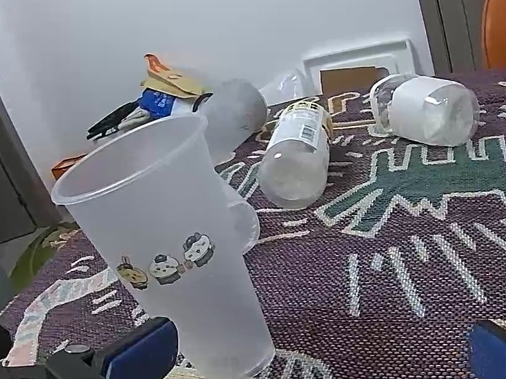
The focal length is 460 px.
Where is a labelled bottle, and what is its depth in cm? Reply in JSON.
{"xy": [297, 154], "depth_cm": 38.6}
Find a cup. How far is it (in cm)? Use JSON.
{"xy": [147, 198], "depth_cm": 17.8}
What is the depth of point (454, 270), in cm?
28.3
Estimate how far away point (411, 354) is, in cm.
23.9
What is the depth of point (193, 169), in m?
0.190
